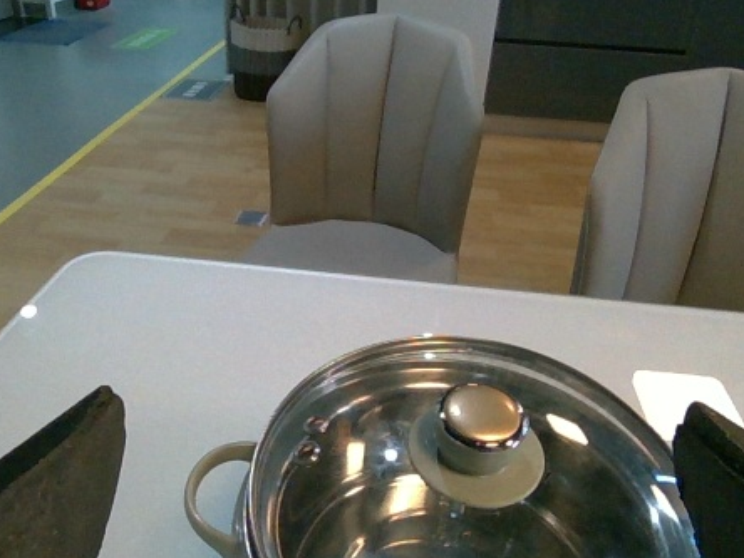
Input: distance left right from fingers to the lid located at x=535, y=547? Tell me briefly.
Output: About 0.114 metres right.
Input: Which vertical adjustment, up or down in the camera picture, aims the jaws straight at the lid located at x=535, y=547? Tell me briefly.
Output: Down, in its own frame.
Input: Along the gripper's pointing direction, would the lid located at x=535, y=547 lie beyond a 0.29 metres advance? (Y/N)
Output: N
